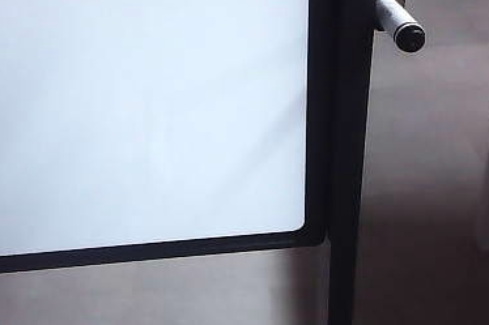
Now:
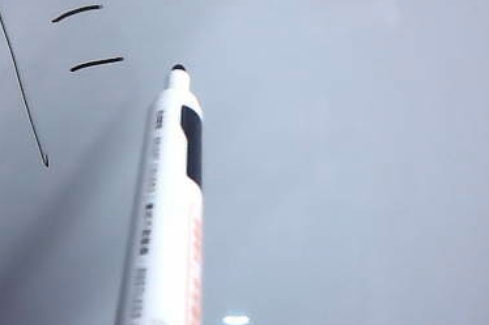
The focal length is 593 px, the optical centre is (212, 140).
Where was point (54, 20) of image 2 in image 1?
out of view
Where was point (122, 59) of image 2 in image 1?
out of view
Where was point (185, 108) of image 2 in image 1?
out of view
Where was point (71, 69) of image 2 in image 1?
out of view
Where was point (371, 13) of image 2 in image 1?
out of view
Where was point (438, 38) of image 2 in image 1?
out of view
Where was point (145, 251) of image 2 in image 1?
out of view
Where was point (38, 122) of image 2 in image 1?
out of view
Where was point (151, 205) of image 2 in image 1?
out of view
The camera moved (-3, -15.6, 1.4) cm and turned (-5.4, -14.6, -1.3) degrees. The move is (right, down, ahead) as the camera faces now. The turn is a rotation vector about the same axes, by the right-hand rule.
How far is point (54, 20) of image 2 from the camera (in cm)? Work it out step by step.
In image 1: out of view, so can't triangulate
Estimated depth ≈ 29.1 cm
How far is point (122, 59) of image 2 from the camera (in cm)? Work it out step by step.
In image 1: out of view, so can't triangulate
Estimated depth ≈ 29.8 cm
